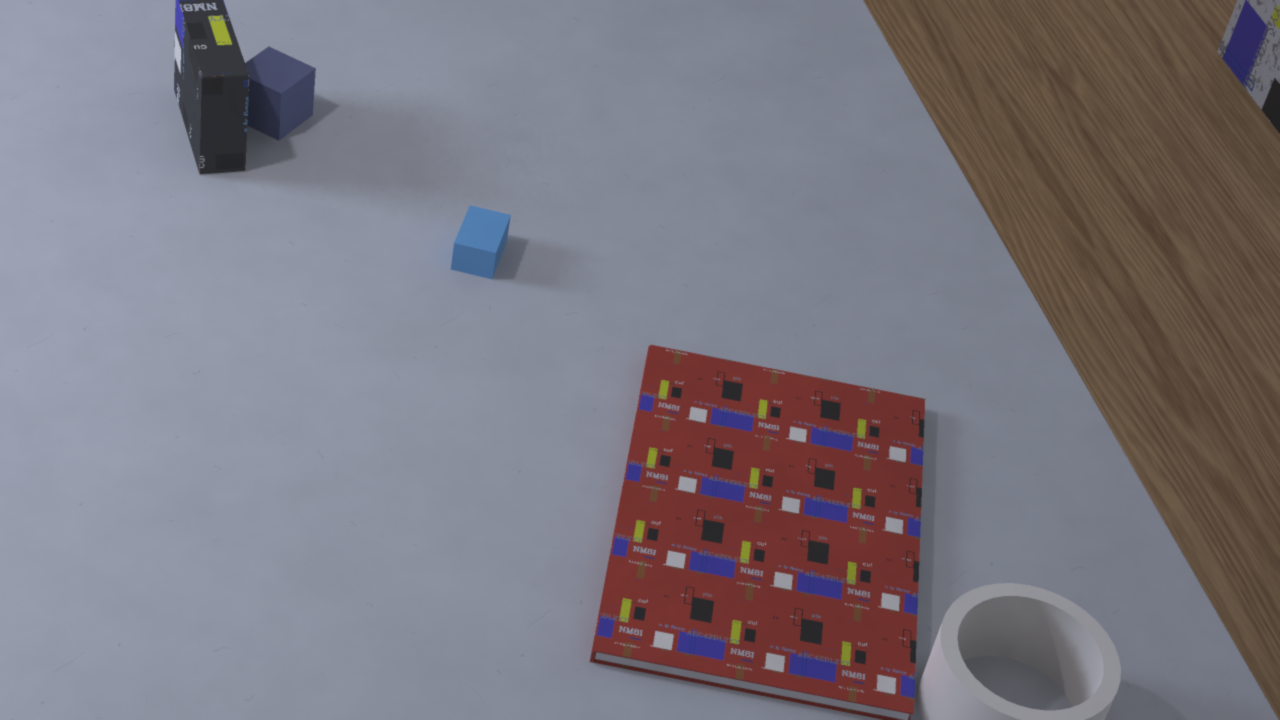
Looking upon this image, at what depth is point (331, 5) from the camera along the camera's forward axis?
1.548m

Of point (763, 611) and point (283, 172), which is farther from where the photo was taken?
point (283, 172)

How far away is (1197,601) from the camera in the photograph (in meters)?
1.235

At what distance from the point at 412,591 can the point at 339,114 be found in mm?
421

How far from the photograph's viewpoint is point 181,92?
1.416 meters

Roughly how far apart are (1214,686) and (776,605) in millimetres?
242

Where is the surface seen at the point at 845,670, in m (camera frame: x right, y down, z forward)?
(0.107, 0.161, 1.144)

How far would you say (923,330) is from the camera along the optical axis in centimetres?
137.8

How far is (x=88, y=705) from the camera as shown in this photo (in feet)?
3.494

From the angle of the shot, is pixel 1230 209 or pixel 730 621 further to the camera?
pixel 1230 209

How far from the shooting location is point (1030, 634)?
45.89 inches

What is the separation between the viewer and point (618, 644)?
1133 mm

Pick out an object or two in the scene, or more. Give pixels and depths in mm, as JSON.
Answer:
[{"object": "book", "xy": [768, 536], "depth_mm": 1208}]

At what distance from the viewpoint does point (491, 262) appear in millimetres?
1342

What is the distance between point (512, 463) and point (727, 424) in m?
0.129

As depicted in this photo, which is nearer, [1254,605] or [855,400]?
[855,400]

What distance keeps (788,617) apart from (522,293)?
29.4cm

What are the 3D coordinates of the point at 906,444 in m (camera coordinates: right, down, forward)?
(0.155, 0.049, 1.282)
